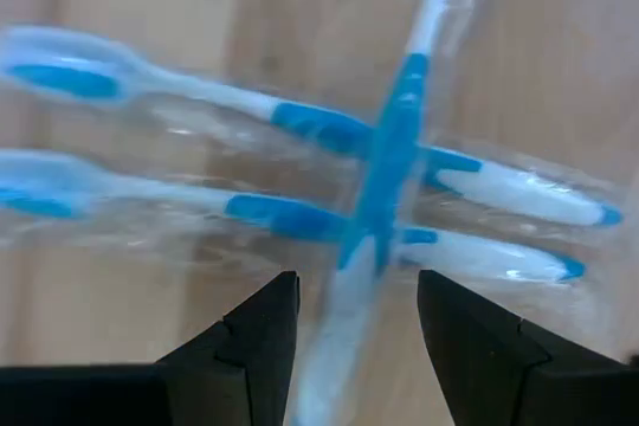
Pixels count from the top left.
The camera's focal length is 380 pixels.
The in-plane displacement between the gripper axis and the blue toothbrush near (69, 64) amounts to 7.4 cm to the left and 5.9 cm up.
The lateral offset of the handle near (454, 253) from the gripper fingertips is 3.2 cm to the right.
In the pointing direction, the distance still to close between the jaws and the blue toothbrush near (69, 64) is 0.7 cm.
The scene depth at the handle near (454, 253) is 11.9 cm.
Viewed through the wrist-mounted camera, the handle near (454, 253) is displaced vertically from the gripper's boresight by 0.4 cm up.
